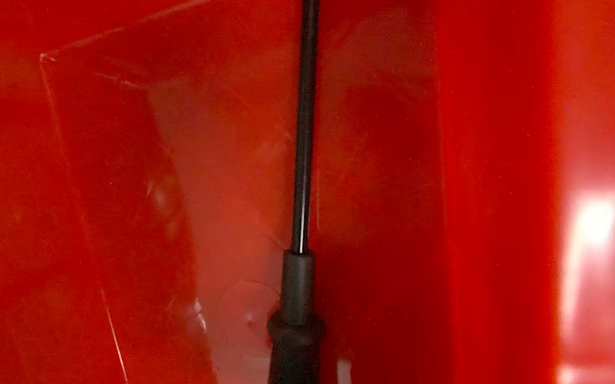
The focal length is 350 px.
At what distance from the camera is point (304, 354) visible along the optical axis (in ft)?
0.28

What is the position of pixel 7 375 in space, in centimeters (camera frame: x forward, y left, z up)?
(8.4, 8.1, -4.6)

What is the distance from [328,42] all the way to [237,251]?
2.38 inches

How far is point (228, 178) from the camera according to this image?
0.10 m

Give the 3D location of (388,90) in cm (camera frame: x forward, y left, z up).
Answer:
(9.1, -2.0, 2.3)

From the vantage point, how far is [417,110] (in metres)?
0.09

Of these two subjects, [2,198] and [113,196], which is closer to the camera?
[2,198]

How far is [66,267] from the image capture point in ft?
0.34

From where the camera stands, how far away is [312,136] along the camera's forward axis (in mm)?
92

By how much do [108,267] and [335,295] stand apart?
0.08 metres

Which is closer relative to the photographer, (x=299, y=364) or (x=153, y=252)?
(x=299, y=364)

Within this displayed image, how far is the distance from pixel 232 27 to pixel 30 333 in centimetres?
9.9

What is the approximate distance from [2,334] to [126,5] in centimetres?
9.0

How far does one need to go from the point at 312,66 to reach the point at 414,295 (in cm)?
6.3

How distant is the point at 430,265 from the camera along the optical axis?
93 mm

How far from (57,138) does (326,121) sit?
0.09m

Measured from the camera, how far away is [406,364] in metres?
0.10

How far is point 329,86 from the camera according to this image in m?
0.09

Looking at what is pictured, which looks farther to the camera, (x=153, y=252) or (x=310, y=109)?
(x=153, y=252)

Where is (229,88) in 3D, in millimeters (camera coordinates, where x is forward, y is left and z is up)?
(98, 22, 27)

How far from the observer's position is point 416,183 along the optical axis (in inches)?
3.63
